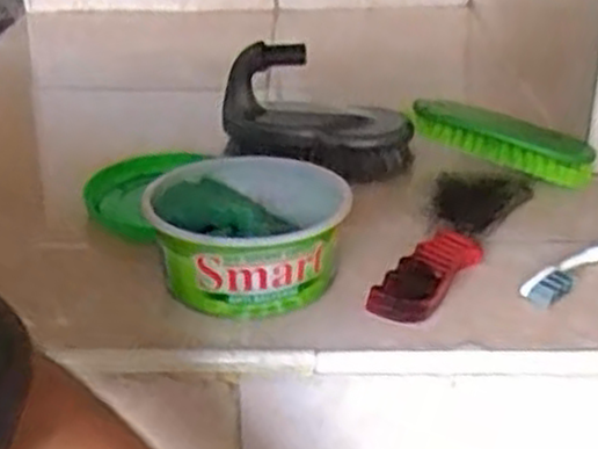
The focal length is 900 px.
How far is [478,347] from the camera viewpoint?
45.0cm

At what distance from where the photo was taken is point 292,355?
0.444m

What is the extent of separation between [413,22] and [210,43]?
0.257m

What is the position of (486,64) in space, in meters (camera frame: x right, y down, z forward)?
(0.223, -0.191, 1.077)

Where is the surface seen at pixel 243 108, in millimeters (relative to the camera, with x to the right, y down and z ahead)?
(-40, -85, 656)

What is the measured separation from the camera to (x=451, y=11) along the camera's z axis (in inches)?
44.11

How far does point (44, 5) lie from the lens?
3.711 feet

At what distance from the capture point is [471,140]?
628mm

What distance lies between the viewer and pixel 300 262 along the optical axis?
1.530ft

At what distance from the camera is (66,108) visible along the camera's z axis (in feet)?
3.874

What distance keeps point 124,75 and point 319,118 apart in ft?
1.851

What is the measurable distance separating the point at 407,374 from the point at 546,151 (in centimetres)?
24.2

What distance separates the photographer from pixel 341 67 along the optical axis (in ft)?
3.695

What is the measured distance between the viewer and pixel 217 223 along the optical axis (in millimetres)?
486

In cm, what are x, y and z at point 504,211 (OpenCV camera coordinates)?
(13.2, -0.8, 58.4)
